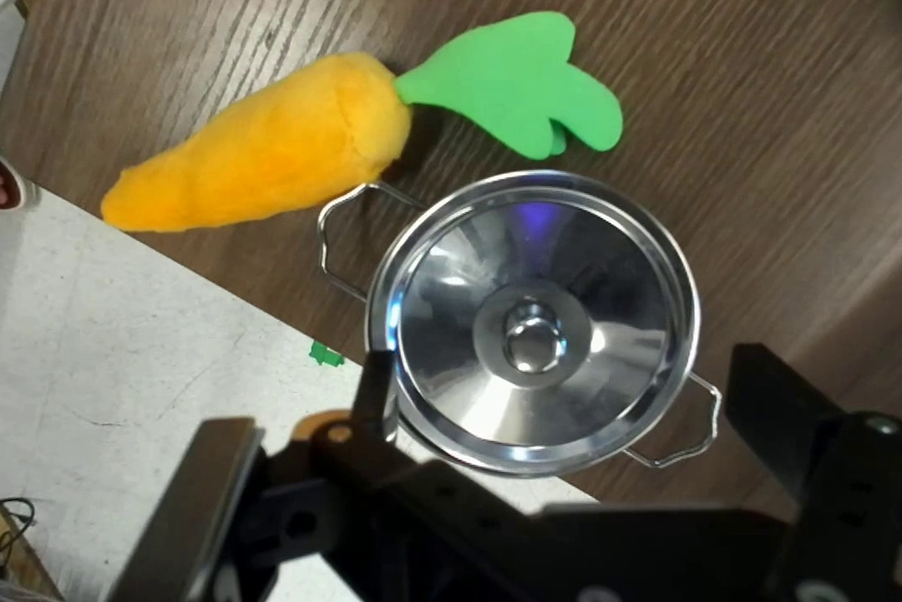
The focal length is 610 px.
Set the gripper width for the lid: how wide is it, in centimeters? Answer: Approx. 10.2cm
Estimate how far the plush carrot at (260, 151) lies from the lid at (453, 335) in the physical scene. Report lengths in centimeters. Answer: Approx. 7.8cm
